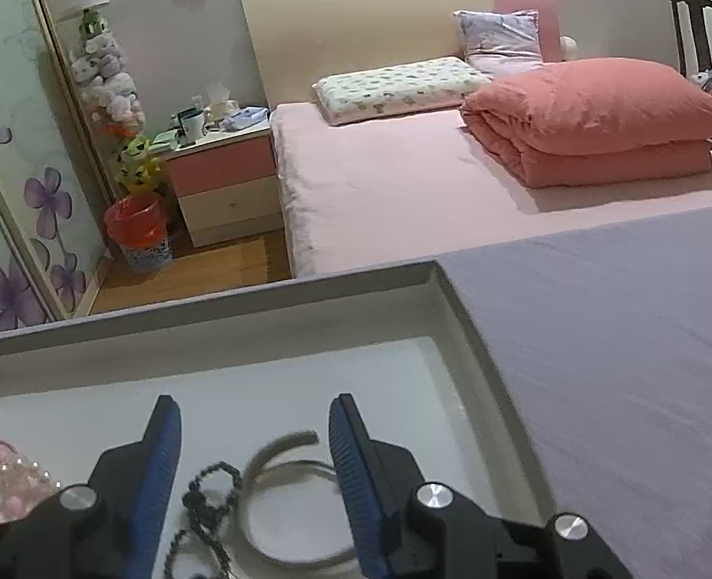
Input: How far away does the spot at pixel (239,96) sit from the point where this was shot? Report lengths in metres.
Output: 1.946 m
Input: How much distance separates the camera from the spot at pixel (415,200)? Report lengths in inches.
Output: 43.2 in
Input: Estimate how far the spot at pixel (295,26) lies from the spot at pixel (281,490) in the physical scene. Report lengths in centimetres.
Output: 199.7 cm
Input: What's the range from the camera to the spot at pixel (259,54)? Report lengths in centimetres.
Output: 181.3 cm
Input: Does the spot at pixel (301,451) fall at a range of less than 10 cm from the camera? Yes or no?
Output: no
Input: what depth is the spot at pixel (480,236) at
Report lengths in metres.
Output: 0.939 m
